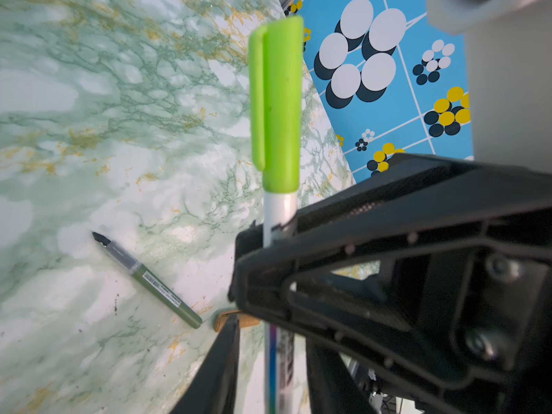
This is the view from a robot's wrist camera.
[request] Which way, right or left, should the view swing so the shot moves off the dark green pen near (x=138, y=270) and onto the light green cap near (x=276, y=40)?
[reply] Right
[request] After turning the image a quarter turn clockwise, would the dark green pen near (x=138, y=270) sit above or below the light green cap near (x=276, y=40)?
[reply] Above
[request] If each object's y is its pixel distance from the top edge of the image, which is farther from zero, the light green cap near (x=276, y=40) or the dark green pen near (x=138, y=270)?
[reply] The dark green pen
